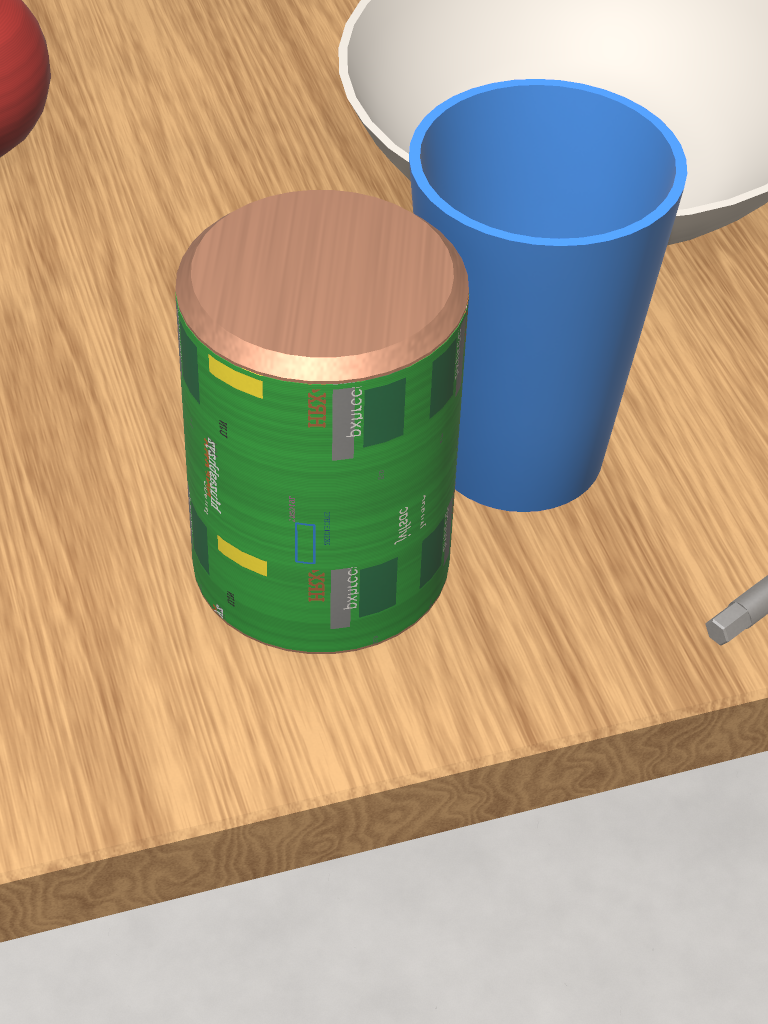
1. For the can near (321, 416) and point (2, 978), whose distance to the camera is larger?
Point (2, 978).
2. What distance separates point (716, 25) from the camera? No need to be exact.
73 centimetres.
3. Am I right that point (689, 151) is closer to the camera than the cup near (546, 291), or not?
No.
